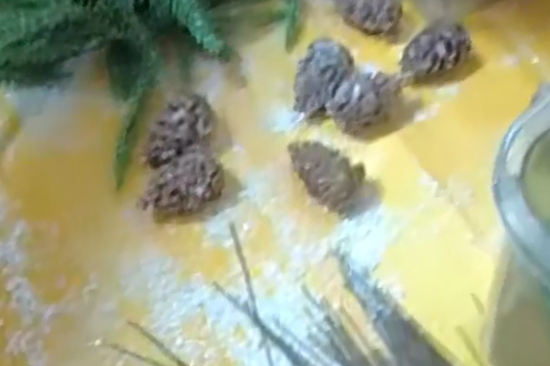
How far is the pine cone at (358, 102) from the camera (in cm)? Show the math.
Opposite edges: (328, 103), (397, 103)
Real size ≈ 3.1 cm
Apparent size = 397 − 328 = 69 px
Focal length ≈ 770 px
Distance from the camera = focal length × real size ÷ apparent size = 770 × 3.1 ÷ 69 = 34.6 cm
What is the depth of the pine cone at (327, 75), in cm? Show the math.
Opposite edges: (342, 44), (296, 111)
Real size ≈ 3.7 cm
Apparent size = √((342 − 296)² + (111 − 44)²) = 81 px
Distance from the camera = focal length × real size ÷ apparent size = 770 × 3.7 ÷ 81 = 35.2 cm
